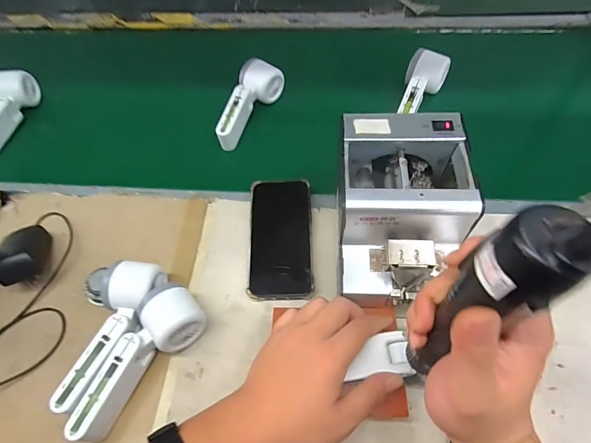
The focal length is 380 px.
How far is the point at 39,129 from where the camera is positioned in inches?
26.81

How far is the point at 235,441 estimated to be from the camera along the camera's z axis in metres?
0.28

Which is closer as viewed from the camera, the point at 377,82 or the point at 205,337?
the point at 205,337

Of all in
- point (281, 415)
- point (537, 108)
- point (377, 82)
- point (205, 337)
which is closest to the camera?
point (281, 415)

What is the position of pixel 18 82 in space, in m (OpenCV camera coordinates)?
(-0.478, -0.240, 0.647)

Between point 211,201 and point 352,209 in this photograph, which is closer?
point 352,209

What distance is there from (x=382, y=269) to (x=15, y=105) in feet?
2.23

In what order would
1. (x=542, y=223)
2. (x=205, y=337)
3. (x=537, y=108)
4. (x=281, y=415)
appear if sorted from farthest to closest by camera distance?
1. (x=537, y=108)
2. (x=205, y=337)
3. (x=281, y=415)
4. (x=542, y=223)

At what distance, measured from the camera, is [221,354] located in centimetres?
41.9

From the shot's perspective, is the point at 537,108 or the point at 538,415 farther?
the point at 537,108

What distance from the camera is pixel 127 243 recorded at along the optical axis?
1.657 feet

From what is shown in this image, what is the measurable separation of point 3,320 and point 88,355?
0.17 metres

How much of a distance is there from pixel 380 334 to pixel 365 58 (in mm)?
636

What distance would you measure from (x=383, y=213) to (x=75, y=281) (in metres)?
0.41

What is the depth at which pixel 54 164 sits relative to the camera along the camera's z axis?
0.70 m

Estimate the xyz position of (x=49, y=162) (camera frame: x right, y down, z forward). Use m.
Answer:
(-0.458, -0.110, 0.698)

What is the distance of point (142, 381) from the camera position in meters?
0.41

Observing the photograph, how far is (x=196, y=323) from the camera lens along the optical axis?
40.4 centimetres

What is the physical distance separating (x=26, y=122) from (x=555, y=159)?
3.991 feet

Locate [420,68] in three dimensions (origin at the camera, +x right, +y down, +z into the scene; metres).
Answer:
(0.204, -0.251, 0.613)

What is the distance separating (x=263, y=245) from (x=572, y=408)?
1.193 ft

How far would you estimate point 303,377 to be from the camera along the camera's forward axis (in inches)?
12.19

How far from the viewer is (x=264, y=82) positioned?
61.8 cm
